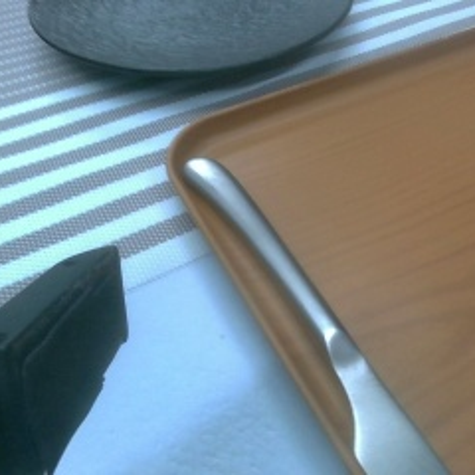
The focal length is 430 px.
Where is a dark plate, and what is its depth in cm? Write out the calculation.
Position in the image: (161, 36)
Endpoints: (40, 37), (321, 37)
Size in pixels = 321 - 40 = 281 px
Actual size ≈ 16.0 cm
Distance = focal length · actual size / size in pixels = 430 · 16.0 / 281 = 24.5 cm
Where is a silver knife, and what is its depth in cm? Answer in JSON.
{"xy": [392, 450], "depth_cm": 12.9}
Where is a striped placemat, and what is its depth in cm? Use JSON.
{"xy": [10, 141], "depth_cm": 21.7}
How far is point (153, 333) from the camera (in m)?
0.156
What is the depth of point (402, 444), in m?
0.130
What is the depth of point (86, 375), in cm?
7.4
